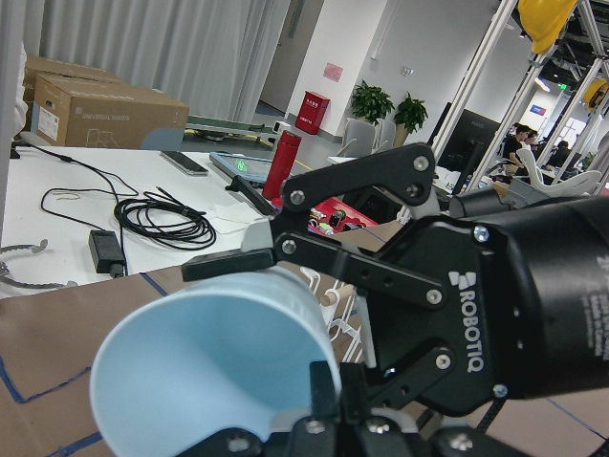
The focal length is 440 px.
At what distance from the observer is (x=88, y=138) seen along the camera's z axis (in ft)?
8.941

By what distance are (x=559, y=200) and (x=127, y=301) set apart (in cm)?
59.7

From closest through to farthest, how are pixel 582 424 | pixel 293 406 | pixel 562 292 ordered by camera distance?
pixel 562 292, pixel 293 406, pixel 582 424

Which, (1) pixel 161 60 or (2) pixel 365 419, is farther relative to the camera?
(1) pixel 161 60

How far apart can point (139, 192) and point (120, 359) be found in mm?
1060

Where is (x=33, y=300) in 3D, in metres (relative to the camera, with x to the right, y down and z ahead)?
(-0.352, 0.094, 0.578)

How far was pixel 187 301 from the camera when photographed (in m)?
0.178

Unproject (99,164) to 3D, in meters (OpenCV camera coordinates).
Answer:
(-0.553, -0.172, 1.204)

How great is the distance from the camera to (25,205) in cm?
90.7

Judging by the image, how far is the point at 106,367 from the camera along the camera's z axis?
0.150 m

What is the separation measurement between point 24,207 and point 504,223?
0.970 meters

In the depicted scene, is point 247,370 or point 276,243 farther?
point 247,370

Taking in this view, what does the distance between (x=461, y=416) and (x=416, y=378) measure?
0.029 m

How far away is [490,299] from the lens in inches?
6.68

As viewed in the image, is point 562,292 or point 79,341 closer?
point 562,292

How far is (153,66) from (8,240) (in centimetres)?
332.8

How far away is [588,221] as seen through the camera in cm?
16.1

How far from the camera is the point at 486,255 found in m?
0.169

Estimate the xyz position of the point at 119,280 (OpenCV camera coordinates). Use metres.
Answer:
(-0.281, 0.080, 0.678)

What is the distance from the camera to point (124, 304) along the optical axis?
0.635m

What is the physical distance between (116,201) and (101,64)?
2.870 m

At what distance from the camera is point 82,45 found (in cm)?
324.2

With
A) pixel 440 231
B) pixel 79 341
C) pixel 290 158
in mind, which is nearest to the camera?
pixel 440 231
